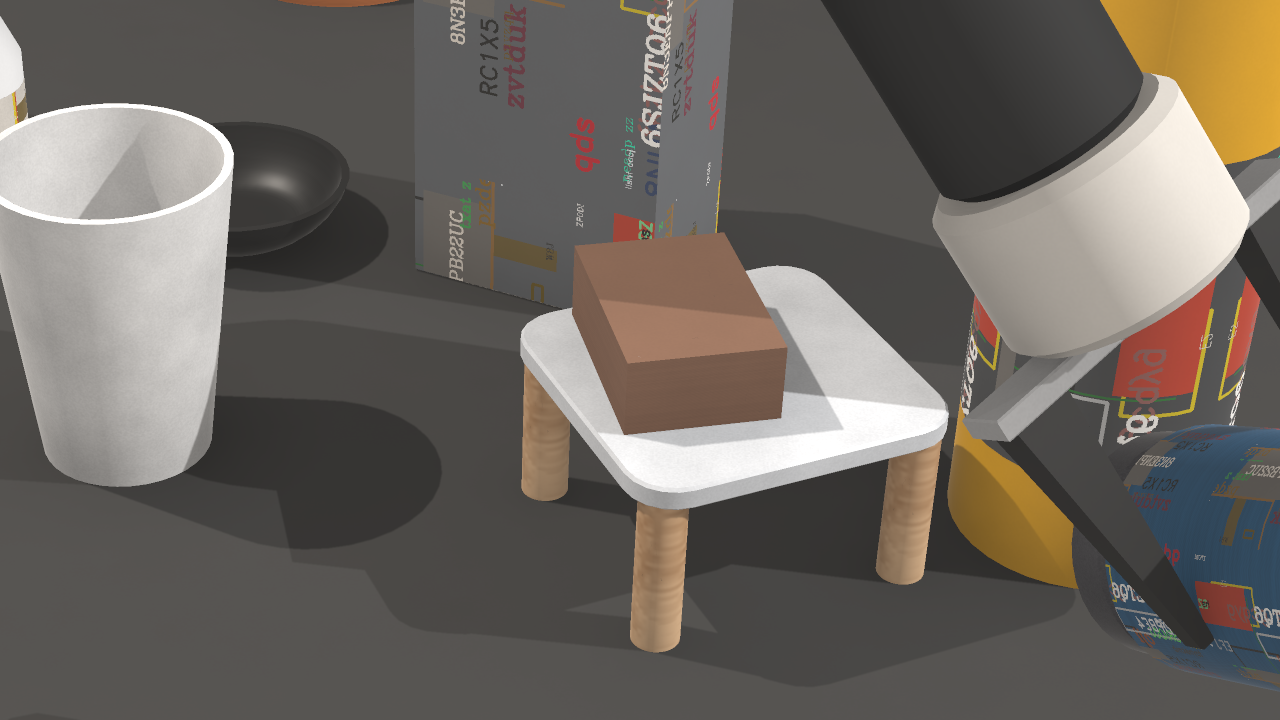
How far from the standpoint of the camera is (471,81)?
89.0 centimetres

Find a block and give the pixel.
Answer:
(677, 333)

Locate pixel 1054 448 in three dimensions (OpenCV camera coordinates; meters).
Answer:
(0.094, 0.020, 0.561)

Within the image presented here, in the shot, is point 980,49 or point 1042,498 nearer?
point 980,49

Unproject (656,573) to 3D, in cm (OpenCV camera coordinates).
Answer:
(0.5, 6.4, 74.3)

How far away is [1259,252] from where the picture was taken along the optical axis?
1.924 feet

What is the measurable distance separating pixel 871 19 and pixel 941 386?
36.9cm

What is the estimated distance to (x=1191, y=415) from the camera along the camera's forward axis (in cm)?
76.5

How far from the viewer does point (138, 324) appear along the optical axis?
778 millimetres

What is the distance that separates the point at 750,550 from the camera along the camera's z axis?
0.805 m

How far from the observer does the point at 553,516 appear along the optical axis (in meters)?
0.816

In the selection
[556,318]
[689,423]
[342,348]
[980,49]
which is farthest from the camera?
[342,348]

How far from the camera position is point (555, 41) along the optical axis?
86.7 centimetres

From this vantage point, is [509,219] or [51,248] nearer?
[51,248]

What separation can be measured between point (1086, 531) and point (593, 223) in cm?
35.8

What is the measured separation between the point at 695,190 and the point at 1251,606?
39.3 cm

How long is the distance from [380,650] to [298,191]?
0.907 feet

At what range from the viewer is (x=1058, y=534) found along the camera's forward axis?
78.7 cm
